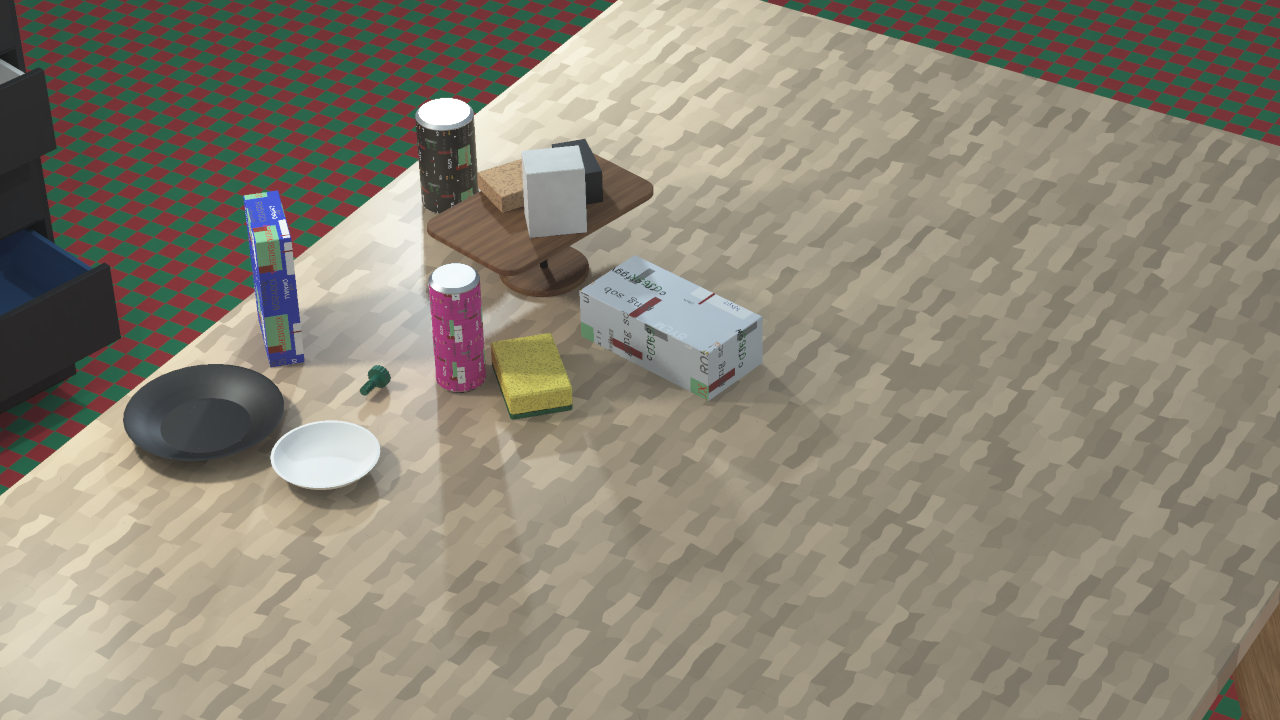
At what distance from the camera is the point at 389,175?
495.0 cm

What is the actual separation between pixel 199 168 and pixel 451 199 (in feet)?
5.78

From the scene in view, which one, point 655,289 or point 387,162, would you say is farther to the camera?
point 387,162

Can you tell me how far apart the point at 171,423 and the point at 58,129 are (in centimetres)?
219.5

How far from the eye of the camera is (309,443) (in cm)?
297.8

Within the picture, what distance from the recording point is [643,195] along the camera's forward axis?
3193 millimetres

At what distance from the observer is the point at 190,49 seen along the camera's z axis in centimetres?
530.9

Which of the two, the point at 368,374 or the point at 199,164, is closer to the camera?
the point at 368,374

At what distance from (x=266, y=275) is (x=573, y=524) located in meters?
0.44

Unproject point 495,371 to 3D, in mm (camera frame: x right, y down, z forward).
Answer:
(-153, 12, 3075)

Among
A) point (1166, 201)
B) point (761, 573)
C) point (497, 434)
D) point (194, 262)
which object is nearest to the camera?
point (761, 573)

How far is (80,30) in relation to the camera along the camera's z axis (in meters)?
5.37

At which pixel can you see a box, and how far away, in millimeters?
(671, 327), 3037 millimeters

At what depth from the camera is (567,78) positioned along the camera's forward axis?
140.58 inches

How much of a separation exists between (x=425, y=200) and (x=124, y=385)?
4.253 ft

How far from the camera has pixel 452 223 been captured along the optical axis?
3.16 meters

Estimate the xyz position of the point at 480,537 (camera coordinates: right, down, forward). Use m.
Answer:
(-0.157, 0.175, 2.862)

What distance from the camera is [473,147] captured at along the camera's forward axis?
3.29 meters
